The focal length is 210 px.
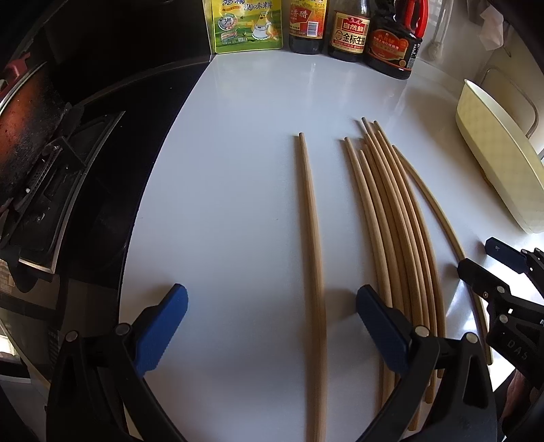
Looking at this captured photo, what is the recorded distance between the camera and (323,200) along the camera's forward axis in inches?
5.57

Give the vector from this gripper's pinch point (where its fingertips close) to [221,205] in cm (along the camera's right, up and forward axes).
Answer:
(-3.4, 5.0, 0.9)

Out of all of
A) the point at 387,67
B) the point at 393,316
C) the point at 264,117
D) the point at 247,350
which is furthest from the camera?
the point at 387,67

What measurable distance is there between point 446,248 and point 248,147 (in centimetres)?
18.7

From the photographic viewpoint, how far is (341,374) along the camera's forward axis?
94mm

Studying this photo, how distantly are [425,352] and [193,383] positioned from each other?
11.8 cm

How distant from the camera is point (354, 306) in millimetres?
111

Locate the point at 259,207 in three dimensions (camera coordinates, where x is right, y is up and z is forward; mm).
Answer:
(-8, 13, 139)

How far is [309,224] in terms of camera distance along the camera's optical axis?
0.134 metres

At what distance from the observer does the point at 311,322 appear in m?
0.108

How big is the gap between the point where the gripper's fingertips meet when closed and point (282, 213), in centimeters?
4.6

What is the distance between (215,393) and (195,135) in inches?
8.08

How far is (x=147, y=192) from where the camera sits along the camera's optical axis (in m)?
0.146

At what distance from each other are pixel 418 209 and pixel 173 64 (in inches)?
16.90

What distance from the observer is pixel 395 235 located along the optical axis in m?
0.125

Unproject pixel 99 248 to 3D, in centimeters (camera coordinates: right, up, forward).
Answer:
(-14.0, -1.7, 12.6)

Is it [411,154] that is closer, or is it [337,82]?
[411,154]

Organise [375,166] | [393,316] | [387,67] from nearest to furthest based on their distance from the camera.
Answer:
[393,316], [375,166], [387,67]

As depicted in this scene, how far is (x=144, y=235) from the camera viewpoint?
131mm

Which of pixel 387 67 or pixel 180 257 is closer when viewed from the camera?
pixel 180 257

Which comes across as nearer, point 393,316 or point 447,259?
point 393,316

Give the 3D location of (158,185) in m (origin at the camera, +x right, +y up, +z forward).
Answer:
(-0.091, 0.034, 0.149)

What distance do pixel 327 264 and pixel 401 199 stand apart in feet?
0.265

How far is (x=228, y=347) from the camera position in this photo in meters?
0.102

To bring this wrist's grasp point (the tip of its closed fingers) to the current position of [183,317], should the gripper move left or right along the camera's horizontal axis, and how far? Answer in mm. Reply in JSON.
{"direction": "left", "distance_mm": 52}

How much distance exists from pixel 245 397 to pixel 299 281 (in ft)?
0.256

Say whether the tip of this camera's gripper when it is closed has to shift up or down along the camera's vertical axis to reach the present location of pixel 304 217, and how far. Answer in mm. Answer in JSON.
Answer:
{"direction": "up", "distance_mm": 41}
